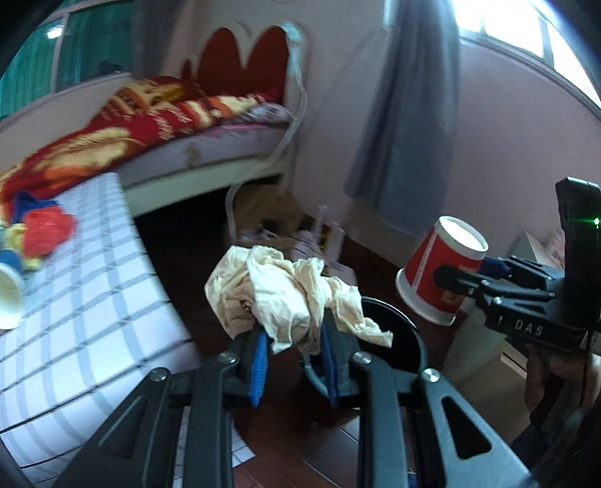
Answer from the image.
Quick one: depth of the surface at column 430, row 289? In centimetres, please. Estimated at 16.6 centimetres.
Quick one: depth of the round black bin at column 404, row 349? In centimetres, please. Estimated at 40.5 centimetres.
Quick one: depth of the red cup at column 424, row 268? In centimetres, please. Estimated at 17.0 centimetres.
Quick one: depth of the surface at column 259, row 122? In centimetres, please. Estimated at 73.6 centimetres.
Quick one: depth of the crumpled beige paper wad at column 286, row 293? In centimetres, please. Estimated at 10.5 centimetres.
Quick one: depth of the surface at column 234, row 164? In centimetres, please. Estimated at 76.4 centimetres.
